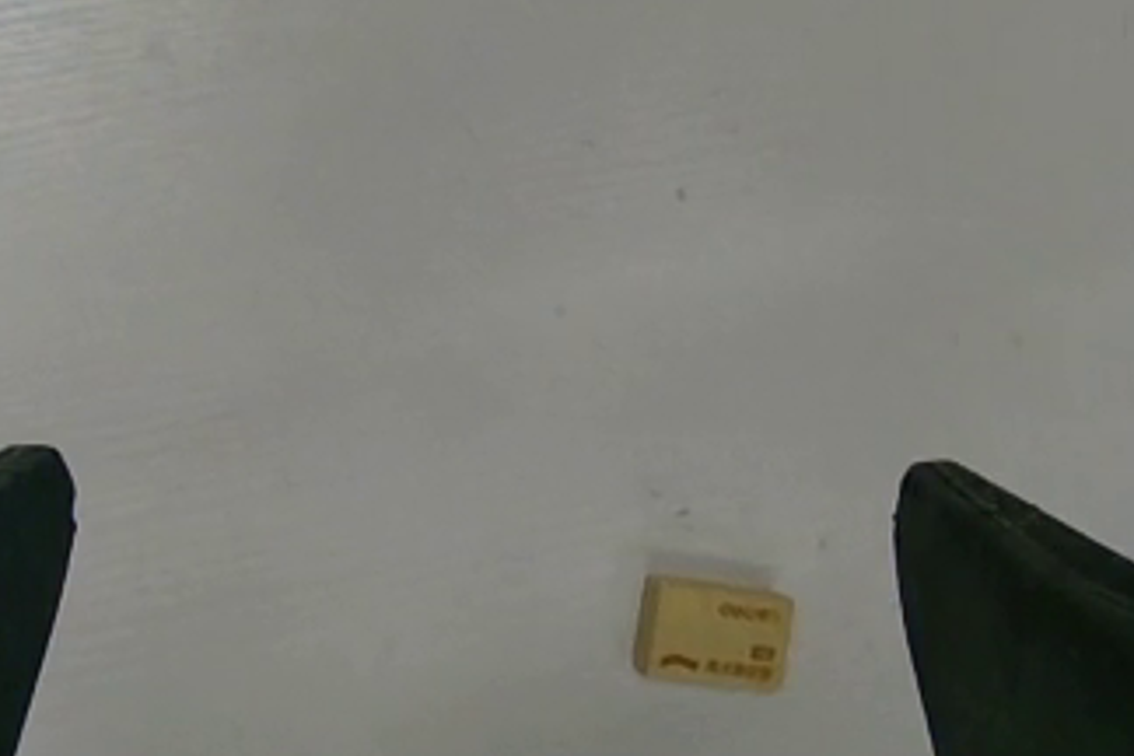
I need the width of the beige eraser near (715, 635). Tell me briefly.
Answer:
Close to 2.2 cm.
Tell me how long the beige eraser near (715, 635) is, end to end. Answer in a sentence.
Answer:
I make the beige eraser near (715, 635) about 3.4 cm.
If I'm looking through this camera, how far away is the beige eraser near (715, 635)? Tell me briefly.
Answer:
30.4 cm, roughly.
